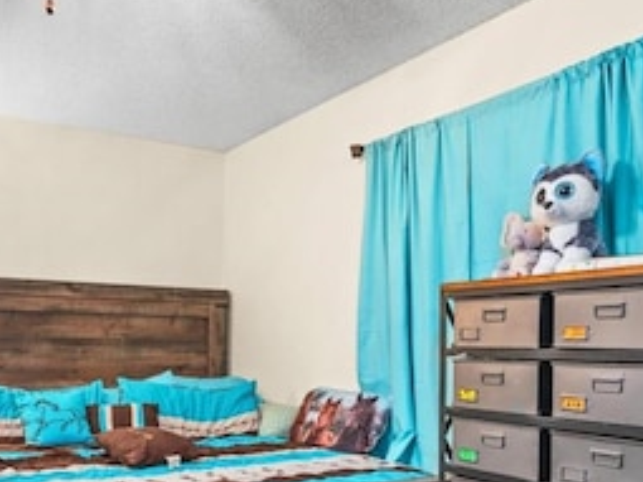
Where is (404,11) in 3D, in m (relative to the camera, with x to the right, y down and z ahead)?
(0.30, -0.93, 3.20)

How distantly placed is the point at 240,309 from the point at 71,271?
1.18 m

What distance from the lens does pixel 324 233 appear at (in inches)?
162

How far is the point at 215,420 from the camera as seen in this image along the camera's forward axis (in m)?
3.76

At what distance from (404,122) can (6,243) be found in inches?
94.0

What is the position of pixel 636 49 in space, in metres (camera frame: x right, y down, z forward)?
(1.03, -0.62, 2.78)

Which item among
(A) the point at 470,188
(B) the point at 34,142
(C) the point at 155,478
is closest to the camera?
(C) the point at 155,478

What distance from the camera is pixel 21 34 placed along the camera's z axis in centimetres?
306

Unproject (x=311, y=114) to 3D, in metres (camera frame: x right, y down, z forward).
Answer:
(-0.11, -0.72, 4.31)

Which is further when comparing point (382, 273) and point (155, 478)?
point (382, 273)

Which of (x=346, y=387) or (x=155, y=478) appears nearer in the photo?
(x=155, y=478)

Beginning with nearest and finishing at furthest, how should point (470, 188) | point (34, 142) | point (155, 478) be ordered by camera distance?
point (155, 478)
point (470, 188)
point (34, 142)

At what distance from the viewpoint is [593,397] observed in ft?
7.54

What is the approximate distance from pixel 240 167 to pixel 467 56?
188 cm

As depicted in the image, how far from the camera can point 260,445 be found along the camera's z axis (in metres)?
3.42

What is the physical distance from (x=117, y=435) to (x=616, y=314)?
205 centimetres

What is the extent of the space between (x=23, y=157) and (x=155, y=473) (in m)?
2.38

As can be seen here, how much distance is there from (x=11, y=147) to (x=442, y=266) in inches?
104

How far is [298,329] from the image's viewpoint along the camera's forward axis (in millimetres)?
4182

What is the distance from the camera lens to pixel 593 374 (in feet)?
7.57

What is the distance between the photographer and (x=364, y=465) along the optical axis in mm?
2931

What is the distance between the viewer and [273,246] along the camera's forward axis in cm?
448

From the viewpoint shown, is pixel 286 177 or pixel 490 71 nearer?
pixel 490 71
